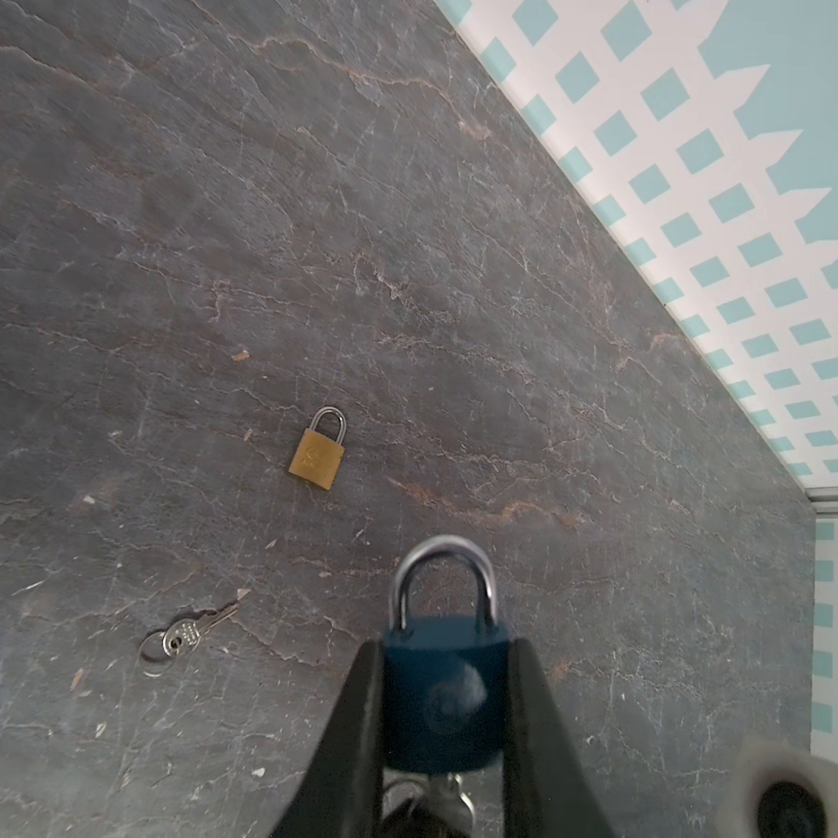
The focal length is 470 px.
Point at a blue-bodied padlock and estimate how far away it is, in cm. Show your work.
Pixel: (445, 656)
Endpoints: (385, 651), (507, 658)
Size in pixels = √((507 - 385)² + (658 - 651)²) = 122 px
Physical size ≈ 2.2 cm
Depth = focal length · physical size / size in pixels = 470 · 2.2 / 122 = 8.5 cm
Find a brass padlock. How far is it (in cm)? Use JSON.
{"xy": [315, 464], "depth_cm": 25.2}
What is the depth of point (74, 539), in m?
0.196
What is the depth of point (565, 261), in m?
0.429
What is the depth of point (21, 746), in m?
0.176
